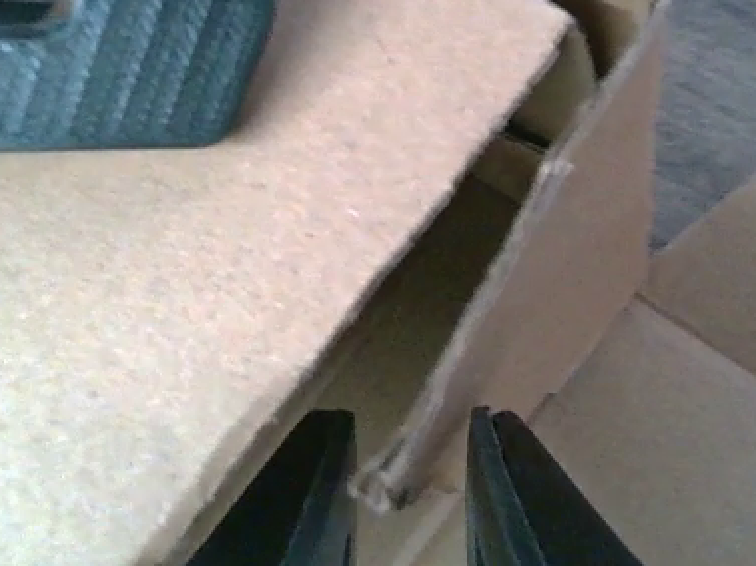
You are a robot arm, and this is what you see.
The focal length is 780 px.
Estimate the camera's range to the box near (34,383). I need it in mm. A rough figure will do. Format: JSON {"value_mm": 69}
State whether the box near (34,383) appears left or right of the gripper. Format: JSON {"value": "left"}
